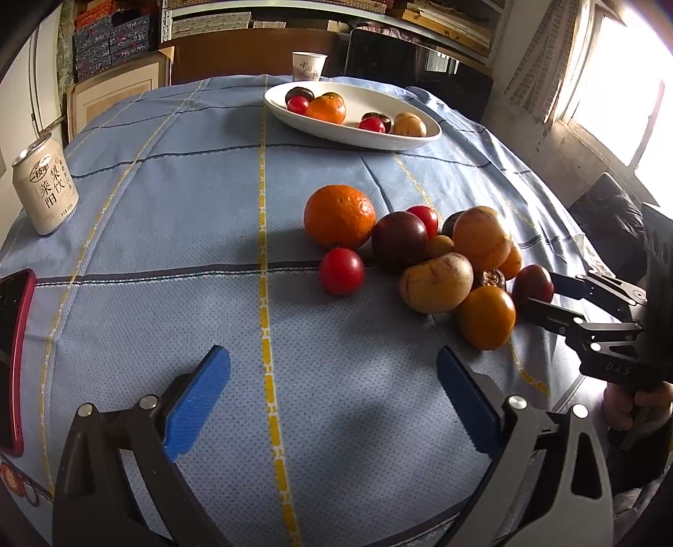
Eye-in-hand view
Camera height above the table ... 128 millimeters
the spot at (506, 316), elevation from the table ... 31 millimeters
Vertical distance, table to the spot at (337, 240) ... 19 millimeters
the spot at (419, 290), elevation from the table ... 24 millimeters
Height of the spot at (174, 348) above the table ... 0 millimeters
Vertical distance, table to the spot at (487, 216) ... 54 millimeters
